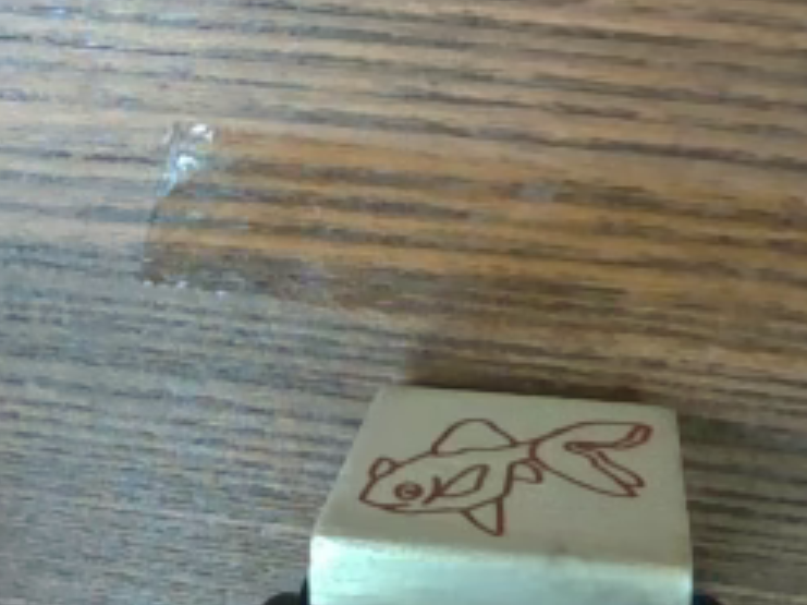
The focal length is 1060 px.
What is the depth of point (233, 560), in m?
0.12
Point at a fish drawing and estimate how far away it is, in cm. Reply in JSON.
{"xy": [462, 475], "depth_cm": 9.3}
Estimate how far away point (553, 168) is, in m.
0.11
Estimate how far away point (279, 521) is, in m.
0.12
